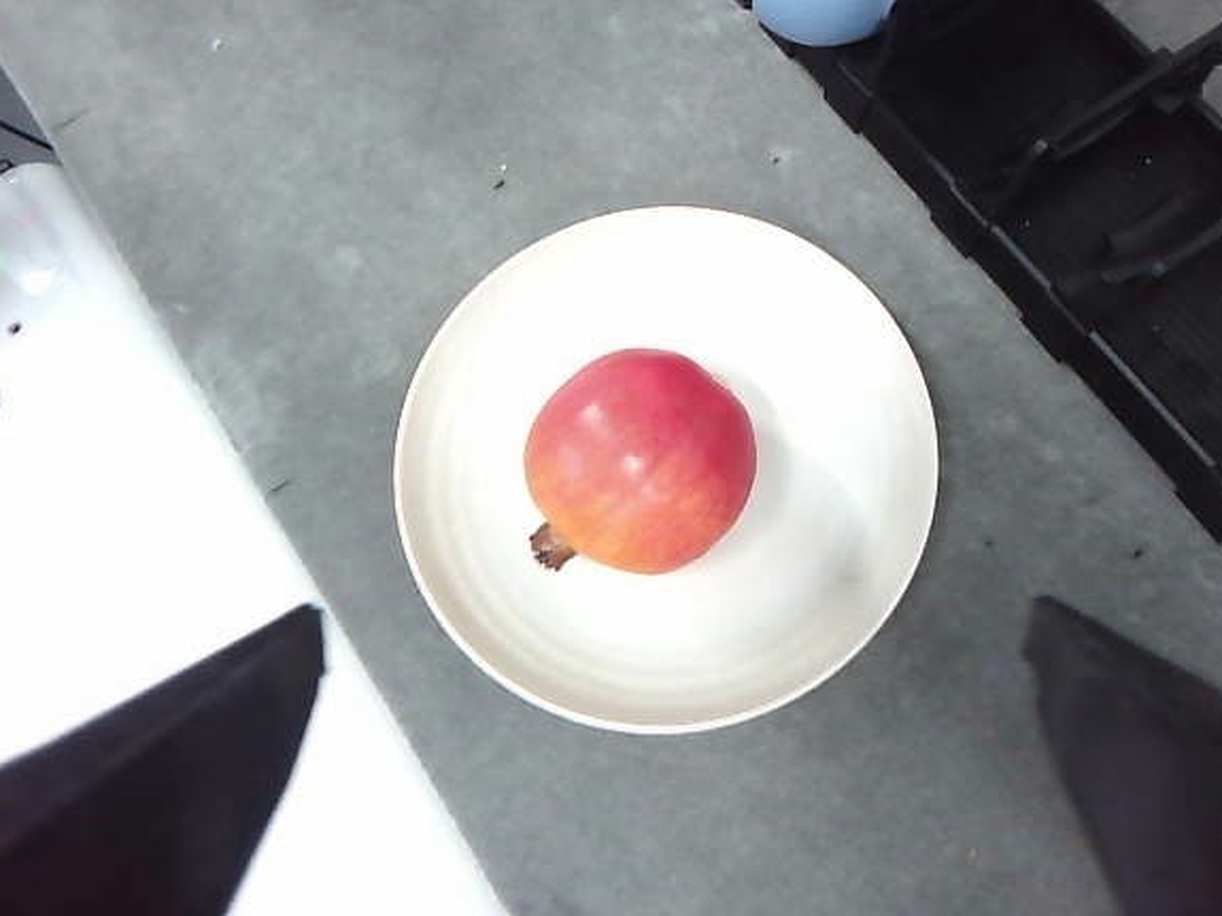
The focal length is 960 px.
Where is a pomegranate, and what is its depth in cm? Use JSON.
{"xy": [642, 458], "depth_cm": 30.6}
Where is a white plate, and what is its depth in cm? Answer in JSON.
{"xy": [708, 645], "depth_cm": 34.9}
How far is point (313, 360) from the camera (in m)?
0.406
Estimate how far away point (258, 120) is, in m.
0.448
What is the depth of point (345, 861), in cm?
33.7
